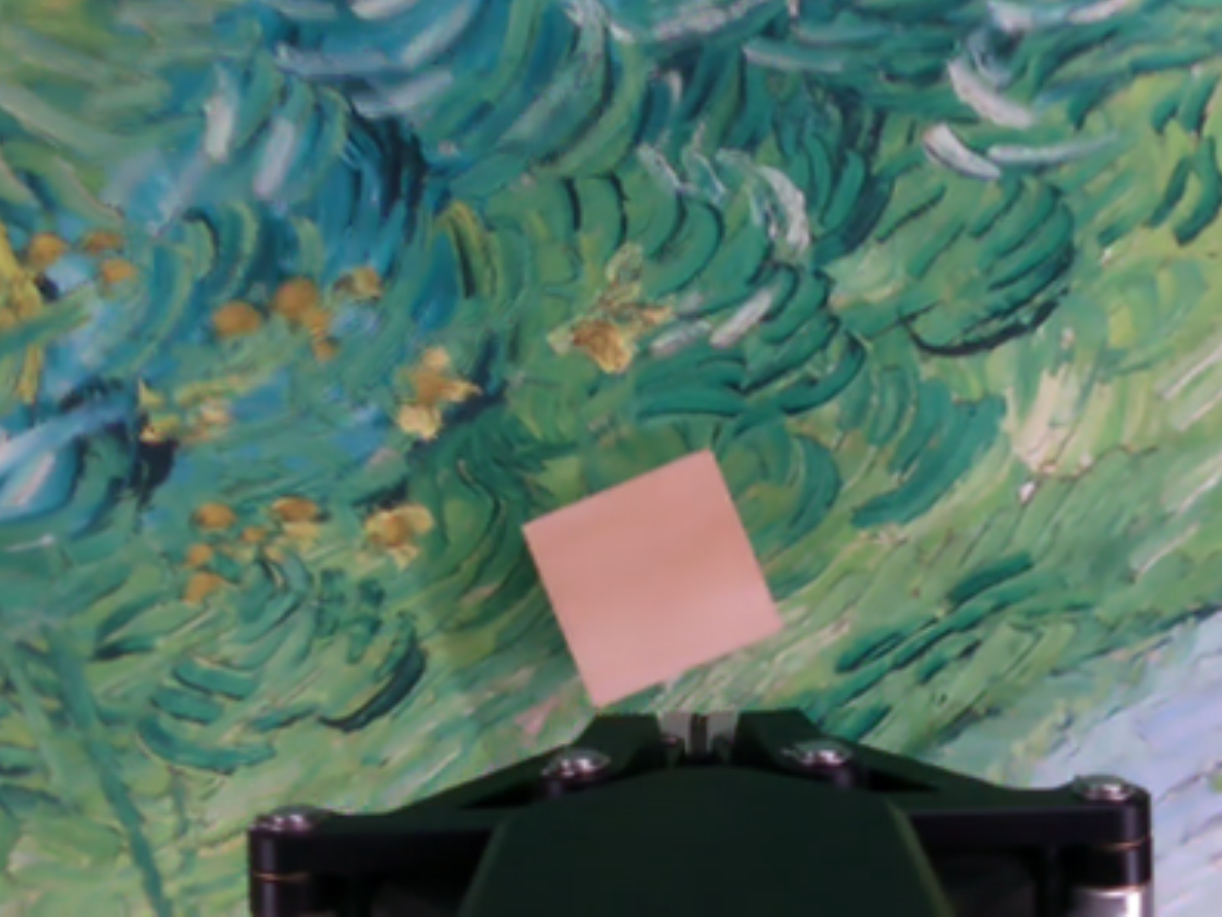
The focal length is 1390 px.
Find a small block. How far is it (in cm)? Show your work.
Pixel: (646, 560)
Edges: (560, 617), (748, 539)
Apparent span = sqrt((748 - 560)^2 + (617 - 539)^2) = 204 px
True span ≈ 6.0 cm
Depth = focal length * true span / apparent span = 1390 * 6.0 / 204 = 40.9 cm
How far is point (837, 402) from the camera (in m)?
0.476
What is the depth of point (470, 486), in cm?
47.2
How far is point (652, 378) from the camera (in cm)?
47.5
